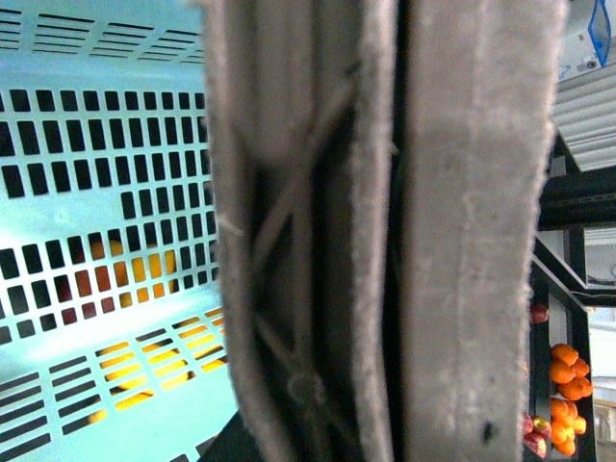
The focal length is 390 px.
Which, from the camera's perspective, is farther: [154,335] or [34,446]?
[154,335]

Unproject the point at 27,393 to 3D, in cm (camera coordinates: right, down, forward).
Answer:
(-19.0, 10.6, 25.8)

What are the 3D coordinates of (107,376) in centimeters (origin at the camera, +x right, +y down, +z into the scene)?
(-14.6, 10.2, 27.7)

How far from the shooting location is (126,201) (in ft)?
0.963

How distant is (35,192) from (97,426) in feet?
0.516

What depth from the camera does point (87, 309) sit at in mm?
292

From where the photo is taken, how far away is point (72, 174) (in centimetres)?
26.3

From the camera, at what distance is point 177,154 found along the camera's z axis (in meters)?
0.312

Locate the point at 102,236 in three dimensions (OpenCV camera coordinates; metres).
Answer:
(-0.154, 0.000, 0.286)

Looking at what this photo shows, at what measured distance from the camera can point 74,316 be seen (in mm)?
289

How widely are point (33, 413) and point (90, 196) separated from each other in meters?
0.147

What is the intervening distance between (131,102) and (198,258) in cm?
13.9

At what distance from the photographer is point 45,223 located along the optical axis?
261 mm

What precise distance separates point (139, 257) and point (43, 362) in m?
0.098

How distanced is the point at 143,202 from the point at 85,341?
116mm

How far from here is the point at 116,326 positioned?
1.008ft

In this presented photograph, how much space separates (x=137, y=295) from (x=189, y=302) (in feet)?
0.155

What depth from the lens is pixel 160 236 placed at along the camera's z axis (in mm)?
315

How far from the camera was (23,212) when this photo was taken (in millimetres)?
250
